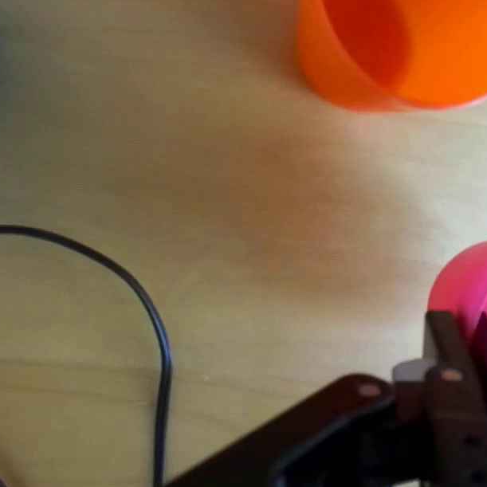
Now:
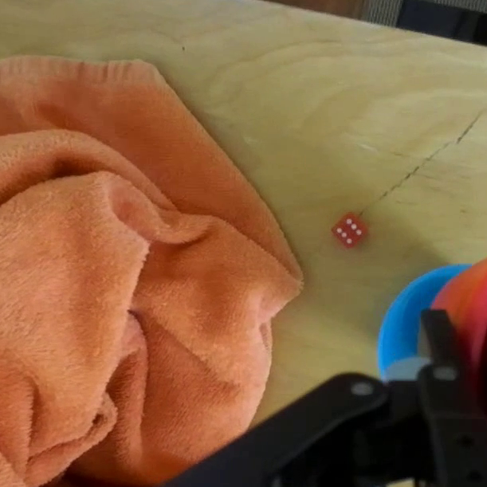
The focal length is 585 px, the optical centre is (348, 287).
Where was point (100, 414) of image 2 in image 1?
out of view
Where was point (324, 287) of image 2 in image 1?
out of view
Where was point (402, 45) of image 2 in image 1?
out of view
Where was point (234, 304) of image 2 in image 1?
out of view
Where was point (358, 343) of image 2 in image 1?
out of view
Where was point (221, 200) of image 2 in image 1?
out of view
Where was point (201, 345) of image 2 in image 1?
out of view
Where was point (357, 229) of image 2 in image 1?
out of view
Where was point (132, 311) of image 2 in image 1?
out of view
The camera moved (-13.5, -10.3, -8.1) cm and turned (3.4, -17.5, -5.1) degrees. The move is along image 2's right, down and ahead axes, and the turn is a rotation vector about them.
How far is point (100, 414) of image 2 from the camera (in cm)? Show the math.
In image 1: out of view, so can't triangulate
Depth ~ 28.6 cm
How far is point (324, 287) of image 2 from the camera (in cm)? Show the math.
In image 1: out of view, so can't triangulate
Depth ~ 33.5 cm
